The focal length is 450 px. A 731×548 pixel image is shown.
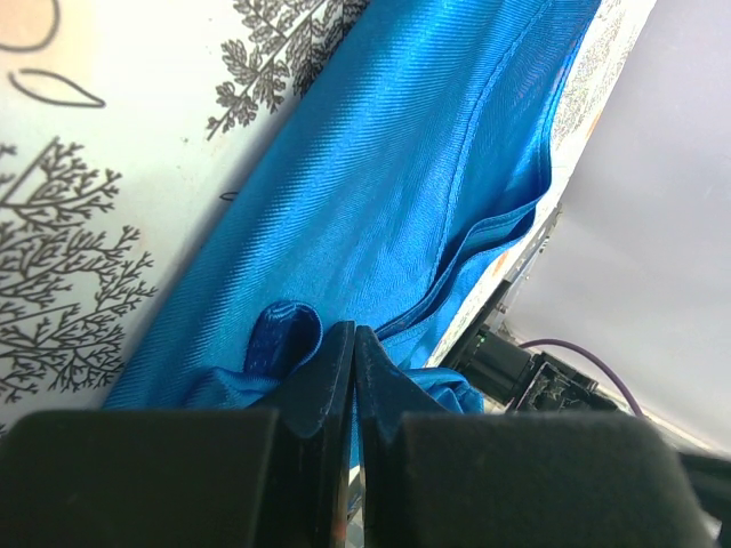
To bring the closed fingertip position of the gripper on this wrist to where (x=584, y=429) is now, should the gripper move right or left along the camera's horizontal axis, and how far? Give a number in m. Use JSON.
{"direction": "right", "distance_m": 0.018}

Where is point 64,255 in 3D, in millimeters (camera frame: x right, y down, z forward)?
(-38, -3, 58)

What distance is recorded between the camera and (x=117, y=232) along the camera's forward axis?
6.3cm

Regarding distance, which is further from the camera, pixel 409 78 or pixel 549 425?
pixel 409 78

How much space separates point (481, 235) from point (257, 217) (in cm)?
16.7

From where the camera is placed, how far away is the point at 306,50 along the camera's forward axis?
0.250 feet

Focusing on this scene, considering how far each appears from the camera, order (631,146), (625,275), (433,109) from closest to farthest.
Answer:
(433,109)
(631,146)
(625,275)

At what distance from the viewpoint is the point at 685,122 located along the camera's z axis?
1.610 ft

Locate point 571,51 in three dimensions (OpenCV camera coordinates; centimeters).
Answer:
(10.1, -10.7, 20.9)

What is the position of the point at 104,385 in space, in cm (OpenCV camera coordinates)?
(-4.3, 1.8, 7.5)

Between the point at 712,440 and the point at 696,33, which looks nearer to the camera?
the point at 696,33

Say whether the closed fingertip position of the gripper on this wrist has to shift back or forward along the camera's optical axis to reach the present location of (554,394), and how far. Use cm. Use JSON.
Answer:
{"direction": "forward", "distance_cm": 26.7}

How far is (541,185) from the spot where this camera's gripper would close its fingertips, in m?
0.165

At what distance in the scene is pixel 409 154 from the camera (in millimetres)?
129

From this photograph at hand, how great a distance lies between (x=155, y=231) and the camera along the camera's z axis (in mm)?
69

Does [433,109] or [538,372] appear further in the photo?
[538,372]

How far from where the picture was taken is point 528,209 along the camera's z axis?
0.245m

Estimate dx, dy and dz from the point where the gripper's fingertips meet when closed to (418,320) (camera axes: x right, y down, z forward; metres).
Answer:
(0.030, 0.002, 0.060)

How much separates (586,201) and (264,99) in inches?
24.93

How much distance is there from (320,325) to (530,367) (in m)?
0.376

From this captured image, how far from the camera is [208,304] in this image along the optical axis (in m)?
0.082

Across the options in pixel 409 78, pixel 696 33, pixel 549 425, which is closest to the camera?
pixel 549 425

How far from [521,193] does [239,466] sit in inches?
9.82

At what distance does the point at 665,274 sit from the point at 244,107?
27.08 inches

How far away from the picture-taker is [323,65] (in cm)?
8.2

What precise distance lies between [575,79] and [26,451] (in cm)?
32.8

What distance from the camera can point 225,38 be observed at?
0.204 feet
